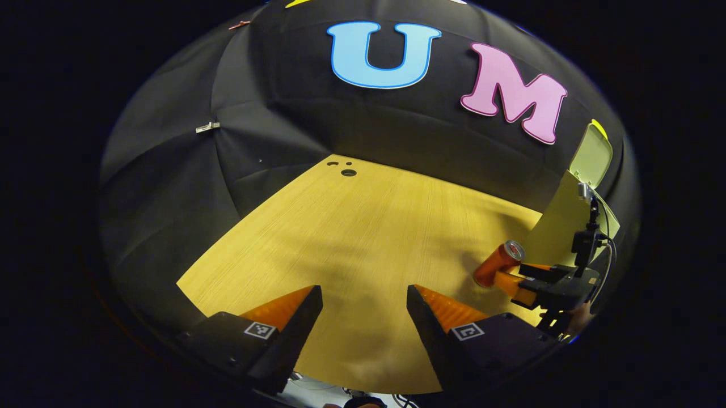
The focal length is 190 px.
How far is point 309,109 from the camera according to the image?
525mm

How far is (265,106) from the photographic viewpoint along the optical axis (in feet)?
1.660

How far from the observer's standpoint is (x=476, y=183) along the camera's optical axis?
56.9cm

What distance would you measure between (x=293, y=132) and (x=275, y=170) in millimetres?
193

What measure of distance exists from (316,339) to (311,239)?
0.223 meters

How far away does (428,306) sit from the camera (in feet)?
0.346

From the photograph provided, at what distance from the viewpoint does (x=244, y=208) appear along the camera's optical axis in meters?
0.657

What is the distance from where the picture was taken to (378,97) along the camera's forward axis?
0.447m

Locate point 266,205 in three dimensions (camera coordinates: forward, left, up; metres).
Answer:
(0.432, 0.256, 0.009)

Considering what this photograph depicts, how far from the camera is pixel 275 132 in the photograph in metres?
0.577

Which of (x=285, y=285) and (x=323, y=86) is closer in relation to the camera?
(x=285, y=285)

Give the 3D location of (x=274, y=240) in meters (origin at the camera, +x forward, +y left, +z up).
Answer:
(0.342, 0.184, -0.076)

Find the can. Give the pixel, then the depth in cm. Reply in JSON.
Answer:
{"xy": [499, 263], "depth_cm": 24.9}

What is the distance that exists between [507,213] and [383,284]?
57.9 centimetres

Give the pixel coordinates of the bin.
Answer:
(558, 226)

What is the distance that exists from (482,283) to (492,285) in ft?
0.089

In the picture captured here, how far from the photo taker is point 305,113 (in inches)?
21.34

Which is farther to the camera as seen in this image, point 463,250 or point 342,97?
point 342,97
